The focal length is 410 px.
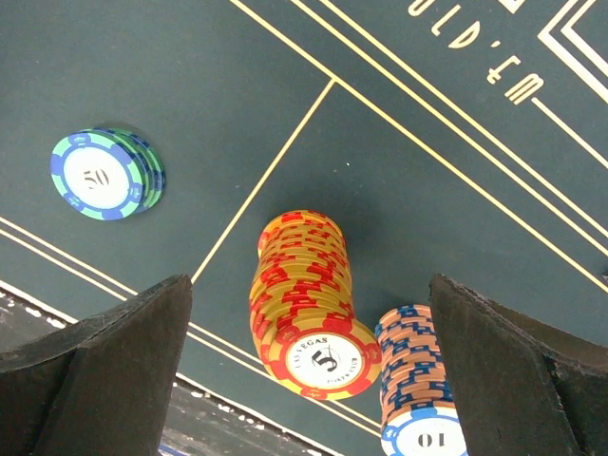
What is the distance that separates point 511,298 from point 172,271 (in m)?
0.174

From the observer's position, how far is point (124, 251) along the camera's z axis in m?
0.211

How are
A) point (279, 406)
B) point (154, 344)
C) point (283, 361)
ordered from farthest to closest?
point (279, 406) → point (283, 361) → point (154, 344)

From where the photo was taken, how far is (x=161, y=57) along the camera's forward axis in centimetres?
16.6

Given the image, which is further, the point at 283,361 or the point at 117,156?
the point at 117,156

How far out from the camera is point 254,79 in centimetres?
16.6

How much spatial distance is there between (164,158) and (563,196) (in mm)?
177

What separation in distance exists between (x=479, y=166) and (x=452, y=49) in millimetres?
49

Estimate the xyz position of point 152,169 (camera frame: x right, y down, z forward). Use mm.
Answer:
(-66, -25, 181)

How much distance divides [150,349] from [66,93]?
125 mm

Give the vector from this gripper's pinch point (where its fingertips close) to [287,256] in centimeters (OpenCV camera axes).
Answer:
(-0.7, -1.8, 0.8)

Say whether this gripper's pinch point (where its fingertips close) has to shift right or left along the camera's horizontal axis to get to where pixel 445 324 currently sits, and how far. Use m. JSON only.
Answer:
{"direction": "right", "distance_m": 0.044}

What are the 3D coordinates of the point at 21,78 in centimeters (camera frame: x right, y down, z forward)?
(-11.8, -6.3, 17.4)

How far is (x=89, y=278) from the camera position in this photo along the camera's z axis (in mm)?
222

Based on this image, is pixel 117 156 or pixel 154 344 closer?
pixel 154 344

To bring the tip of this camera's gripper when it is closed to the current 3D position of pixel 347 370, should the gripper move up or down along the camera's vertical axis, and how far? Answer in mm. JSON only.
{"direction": "down", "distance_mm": 22}

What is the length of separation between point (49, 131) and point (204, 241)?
8.3cm

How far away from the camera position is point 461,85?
160mm

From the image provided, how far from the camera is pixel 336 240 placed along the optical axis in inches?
7.13

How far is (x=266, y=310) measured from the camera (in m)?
0.148

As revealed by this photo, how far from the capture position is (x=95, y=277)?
0.726 ft

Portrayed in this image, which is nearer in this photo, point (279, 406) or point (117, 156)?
point (117, 156)

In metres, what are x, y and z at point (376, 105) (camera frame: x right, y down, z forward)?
(0.029, -0.049, 0.167)

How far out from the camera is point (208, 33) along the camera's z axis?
0.524 feet

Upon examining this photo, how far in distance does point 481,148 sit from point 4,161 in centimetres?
21.5

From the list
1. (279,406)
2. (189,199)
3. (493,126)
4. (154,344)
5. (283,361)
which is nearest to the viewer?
(154,344)

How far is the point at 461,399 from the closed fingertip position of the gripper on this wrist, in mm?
58
